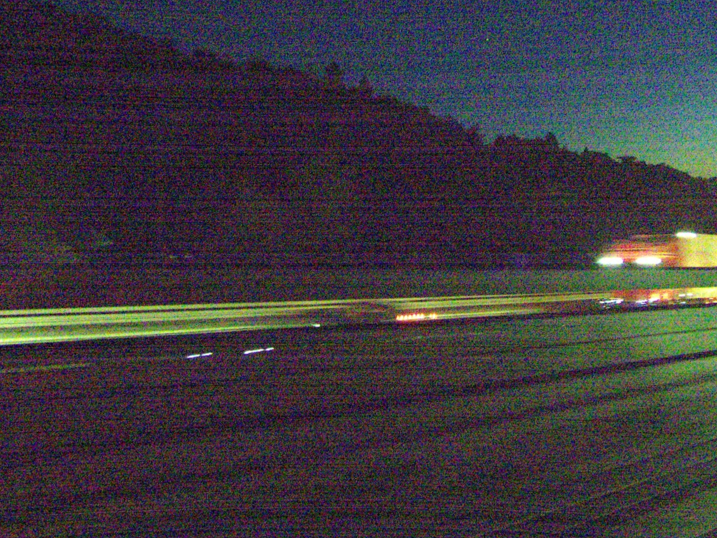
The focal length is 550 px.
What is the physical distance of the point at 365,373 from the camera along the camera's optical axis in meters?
2.85

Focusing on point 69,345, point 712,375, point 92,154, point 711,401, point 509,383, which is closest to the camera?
point 69,345

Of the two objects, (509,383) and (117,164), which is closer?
(509,383)

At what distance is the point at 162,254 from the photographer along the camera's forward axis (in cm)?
6433

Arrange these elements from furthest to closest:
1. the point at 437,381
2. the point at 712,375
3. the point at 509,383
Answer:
the point at 712,375 → the point at 509,383 → the point at 437,381

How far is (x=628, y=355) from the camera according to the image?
4130 millimetres

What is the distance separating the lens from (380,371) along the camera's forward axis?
2919mm

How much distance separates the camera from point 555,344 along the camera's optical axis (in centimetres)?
371

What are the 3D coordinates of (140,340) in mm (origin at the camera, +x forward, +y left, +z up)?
(2333, 942, -297)

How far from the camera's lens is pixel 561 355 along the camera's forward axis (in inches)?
146

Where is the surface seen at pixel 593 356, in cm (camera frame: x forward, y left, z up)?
(394, -165, -59)

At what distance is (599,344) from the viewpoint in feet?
12.9

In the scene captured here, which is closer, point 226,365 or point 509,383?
point 226,365

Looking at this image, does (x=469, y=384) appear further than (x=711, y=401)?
No

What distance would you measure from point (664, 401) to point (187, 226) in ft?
237

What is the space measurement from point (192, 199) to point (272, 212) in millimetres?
33709

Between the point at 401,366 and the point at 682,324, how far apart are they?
9.00 feet

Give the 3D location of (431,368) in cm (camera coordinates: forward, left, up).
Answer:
(311, -41, -54)

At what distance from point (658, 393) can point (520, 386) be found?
1532 millimetres

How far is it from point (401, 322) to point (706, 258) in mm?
30785

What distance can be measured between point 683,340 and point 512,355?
2027 mm

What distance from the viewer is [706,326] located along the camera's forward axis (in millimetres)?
4708

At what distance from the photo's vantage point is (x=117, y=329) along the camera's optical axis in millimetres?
2280
